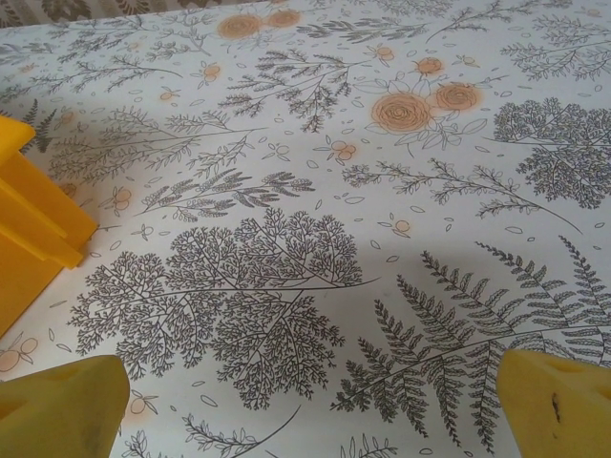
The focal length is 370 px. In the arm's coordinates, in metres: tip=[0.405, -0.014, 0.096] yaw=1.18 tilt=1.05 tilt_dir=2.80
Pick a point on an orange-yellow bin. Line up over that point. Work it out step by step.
Orange-yellow bin: at (45, 229)
Going straight down, the gripper lands at: (330, 417)
Error right in the image: about -0.137 m
Error up in the image: about 0.082 m
Image right, in the arm's axes = (cos(yaw), sin(yaw)) = (cos(1.18), sin(1.18)) = (0.381, 0.925)
Image up, in the arm's axes = (-sin(yaw), cos(yaw)) = (-0.925, 0.381)
Move = error right * image right + error up * image up = -0.137 * (0.381, 0.925) + 0.082 * (-0.925, 0.381) = (-0.128, -0.095) m
Target = tip + move = (0.405, -0.014) + (-0.128, -0.095) = (0.277, -0.109) m
Distance to move = sqrt((-0.128)^2 + (-0.095)^2) = 0.159 m
Lined up before moving (within 0.02 m)? 0.159 >= 0.02, so no
